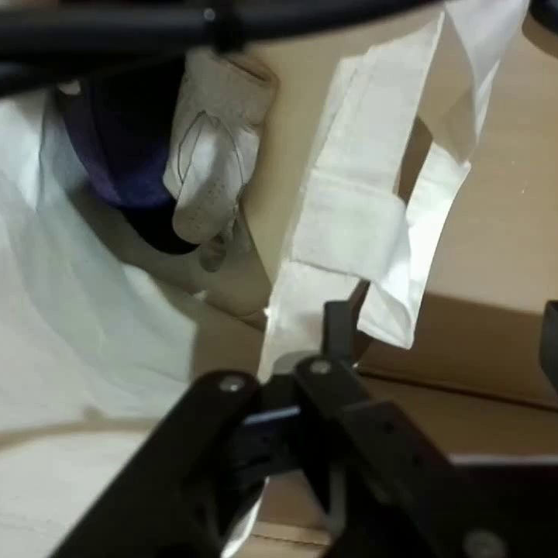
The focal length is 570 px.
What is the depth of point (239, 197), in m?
0.358
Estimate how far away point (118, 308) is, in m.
0.386
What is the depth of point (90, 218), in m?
0.402
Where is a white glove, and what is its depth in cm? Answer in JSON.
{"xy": [217, 147], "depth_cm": 33.4}
